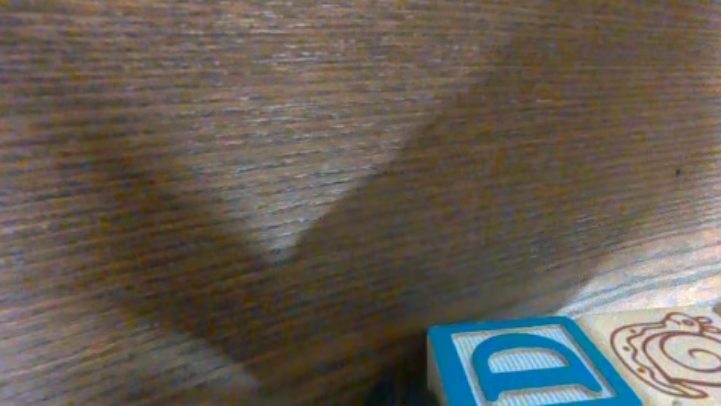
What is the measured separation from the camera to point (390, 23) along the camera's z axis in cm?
8.1

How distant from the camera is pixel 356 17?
3.07 inches

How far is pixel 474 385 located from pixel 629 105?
0.256 ft

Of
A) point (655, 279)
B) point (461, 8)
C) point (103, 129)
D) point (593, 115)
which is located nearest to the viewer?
point (103, 129)

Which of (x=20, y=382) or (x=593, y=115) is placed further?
(x=593, y=115)

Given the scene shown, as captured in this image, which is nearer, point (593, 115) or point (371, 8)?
point (371, 8)

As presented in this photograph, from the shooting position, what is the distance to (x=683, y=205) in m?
0.133

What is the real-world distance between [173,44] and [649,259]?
128mm

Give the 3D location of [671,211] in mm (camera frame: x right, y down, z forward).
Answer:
(88, 2, 131)

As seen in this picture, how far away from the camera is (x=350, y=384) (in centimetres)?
9.2

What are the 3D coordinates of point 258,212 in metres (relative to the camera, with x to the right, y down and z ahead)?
(-0.015, 0.002, 0.077)

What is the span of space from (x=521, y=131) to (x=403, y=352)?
51mm

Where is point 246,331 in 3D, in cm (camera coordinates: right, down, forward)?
(-1.8, 2.1, 8.0)

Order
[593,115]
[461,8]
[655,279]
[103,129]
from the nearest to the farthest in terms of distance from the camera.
1. [103,129]
2. [461,8]
3. [593,115]
4. [655,279]

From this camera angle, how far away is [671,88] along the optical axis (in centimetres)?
11.9

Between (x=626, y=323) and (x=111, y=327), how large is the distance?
0.092 meters

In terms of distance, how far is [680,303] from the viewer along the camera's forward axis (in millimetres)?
145

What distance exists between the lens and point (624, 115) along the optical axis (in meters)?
0.113

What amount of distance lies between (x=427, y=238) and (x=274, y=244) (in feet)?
0.098

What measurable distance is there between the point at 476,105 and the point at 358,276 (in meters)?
0.039

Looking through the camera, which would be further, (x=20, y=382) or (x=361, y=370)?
(x=361, y=370)

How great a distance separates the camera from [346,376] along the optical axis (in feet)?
0.299

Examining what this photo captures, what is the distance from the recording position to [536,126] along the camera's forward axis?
10.0 cm
